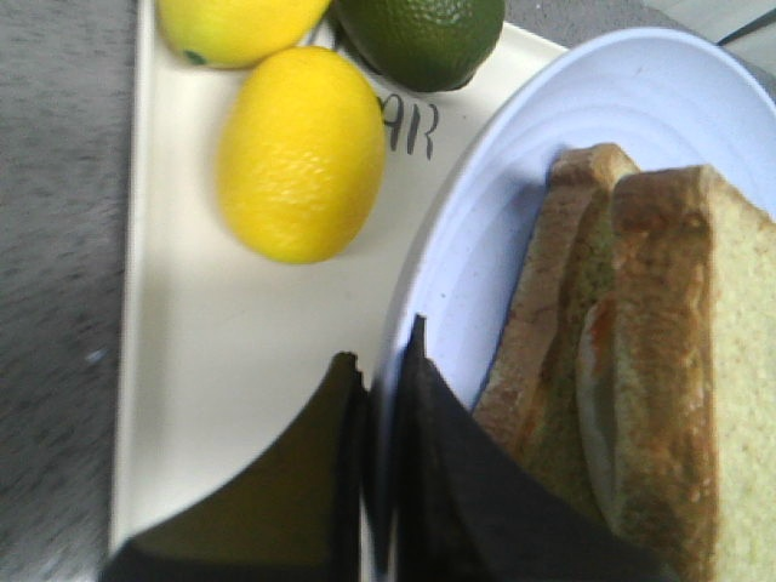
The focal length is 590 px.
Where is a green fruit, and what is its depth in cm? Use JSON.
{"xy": [429, 45], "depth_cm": 24.3}
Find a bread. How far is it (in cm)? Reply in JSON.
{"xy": [526, 406], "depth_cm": 16.0}
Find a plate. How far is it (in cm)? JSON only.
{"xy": [233, 332], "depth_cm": 22.0}
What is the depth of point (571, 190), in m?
0.184
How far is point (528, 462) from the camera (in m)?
0.155
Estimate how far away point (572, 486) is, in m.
0.158
